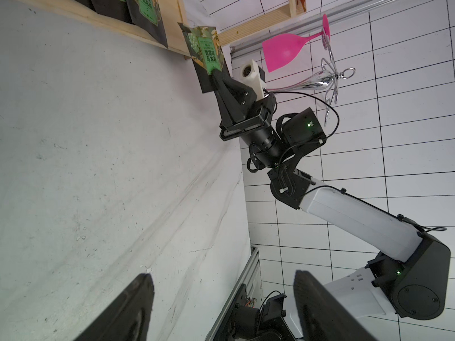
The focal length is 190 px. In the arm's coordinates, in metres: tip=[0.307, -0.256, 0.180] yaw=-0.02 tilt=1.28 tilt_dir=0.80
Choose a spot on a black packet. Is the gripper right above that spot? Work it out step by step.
Black packet: pixel (145, 13)
Where the gripper would land: (38, 263)
Offset right in the image ≈ 0.035 m
Offset up in the image ≈ 0.290 m
Image right, in the arm's axes = (cos(yaw), sin(yaw)) = (cos(-0.02), sin(-0.02)) = (1.000, -0.020)
Image up, in the arm's axes = (-sin(yaw), cos(yaw)) = (0.020, 1.000)
Move = offset right · image right + offset up · image up = 0.035 · (1.000, -0.020) + 0.290 · (0.020, 1.000) = (0.041, 0.289) m
Target = tip + move = (0.307, -0.256) + (0.041, 0.289) = (0.348, 0.033) m
Distance to move = √(0.041² + 0.289²) = 0.292 m
Lined up (within 0.02 m)? 0.292 ≥ 0.02, so no
